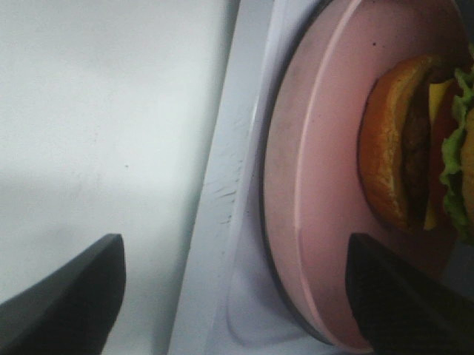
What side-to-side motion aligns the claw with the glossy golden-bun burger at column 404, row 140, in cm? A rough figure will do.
Right by 10 centimeters

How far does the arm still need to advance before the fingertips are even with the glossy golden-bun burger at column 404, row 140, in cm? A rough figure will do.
10 centimeters

